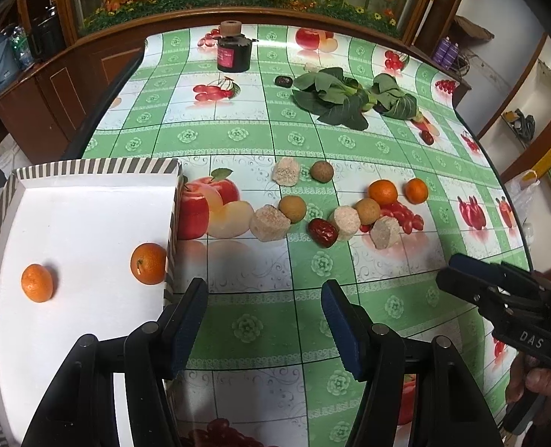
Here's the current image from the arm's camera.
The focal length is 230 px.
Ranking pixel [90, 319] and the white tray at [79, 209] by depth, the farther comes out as the white tray at [79, 209].
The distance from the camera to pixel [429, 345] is 6.6 centimetres.
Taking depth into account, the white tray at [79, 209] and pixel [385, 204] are 30.7 centimetres apart.
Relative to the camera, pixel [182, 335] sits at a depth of 7.4 centimetres.
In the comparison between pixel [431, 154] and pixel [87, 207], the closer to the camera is pixel [87, 207].
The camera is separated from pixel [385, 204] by 21.5 centimetres.
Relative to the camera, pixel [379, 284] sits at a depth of 19.5 centimetres.
